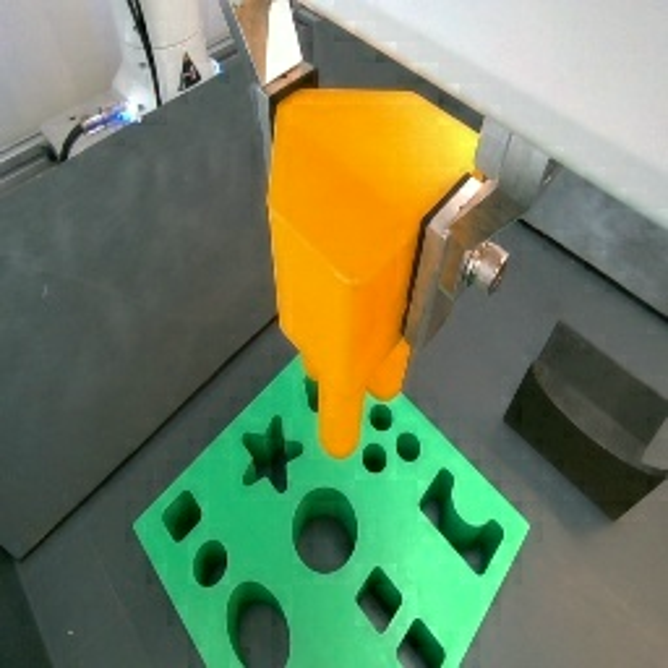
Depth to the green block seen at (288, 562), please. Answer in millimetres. about 313 millimetres
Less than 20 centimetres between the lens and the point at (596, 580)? nope
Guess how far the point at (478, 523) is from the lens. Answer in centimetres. about 32.8 centimetres
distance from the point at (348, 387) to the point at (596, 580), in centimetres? about 35.3 centimetres
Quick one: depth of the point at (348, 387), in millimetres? about 131 millimetres
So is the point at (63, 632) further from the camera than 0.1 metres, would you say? yep
